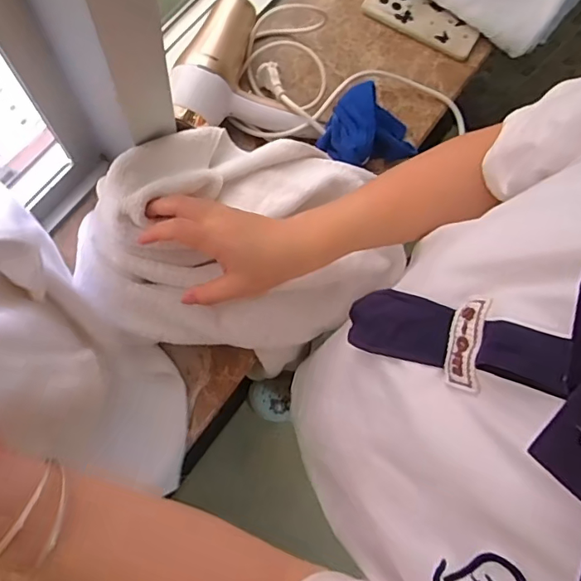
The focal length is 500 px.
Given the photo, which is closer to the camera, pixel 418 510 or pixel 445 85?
pixel 418 510

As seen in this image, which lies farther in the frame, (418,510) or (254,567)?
(254,567)

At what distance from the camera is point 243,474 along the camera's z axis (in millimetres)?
1347

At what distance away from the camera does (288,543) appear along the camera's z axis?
1.29 m

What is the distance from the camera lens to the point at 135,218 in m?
0.45

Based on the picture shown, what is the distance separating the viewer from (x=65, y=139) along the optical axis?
49.9 cm

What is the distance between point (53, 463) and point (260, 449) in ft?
3.61

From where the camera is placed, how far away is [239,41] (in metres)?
0.61

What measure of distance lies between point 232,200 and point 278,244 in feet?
0.39

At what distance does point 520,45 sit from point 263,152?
417 millimetres

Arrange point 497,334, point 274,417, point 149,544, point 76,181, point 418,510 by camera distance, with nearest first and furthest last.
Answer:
point 497,334 < point 418,510 < point 149,544 < point 76,181 < point 274,417

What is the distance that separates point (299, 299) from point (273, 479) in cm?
92.5

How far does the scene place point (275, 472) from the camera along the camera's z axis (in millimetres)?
1371

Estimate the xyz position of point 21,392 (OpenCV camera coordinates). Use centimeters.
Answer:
(-17.9, 6.5, 32.2)

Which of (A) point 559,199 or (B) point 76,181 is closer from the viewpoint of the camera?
(A) point 559,199

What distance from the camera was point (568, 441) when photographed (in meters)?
0.23

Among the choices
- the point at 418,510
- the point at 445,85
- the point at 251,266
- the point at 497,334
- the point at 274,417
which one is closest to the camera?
the point at 497,334

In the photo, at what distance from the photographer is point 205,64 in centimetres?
55.5

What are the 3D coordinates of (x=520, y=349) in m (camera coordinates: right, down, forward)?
(0.108, 0.025, 0.269)

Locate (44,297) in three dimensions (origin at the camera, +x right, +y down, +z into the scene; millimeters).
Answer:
(-231, 6, 445)

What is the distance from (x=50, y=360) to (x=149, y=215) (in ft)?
0.54

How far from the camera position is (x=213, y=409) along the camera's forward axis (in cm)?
57.7

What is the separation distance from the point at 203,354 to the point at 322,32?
0.47 m
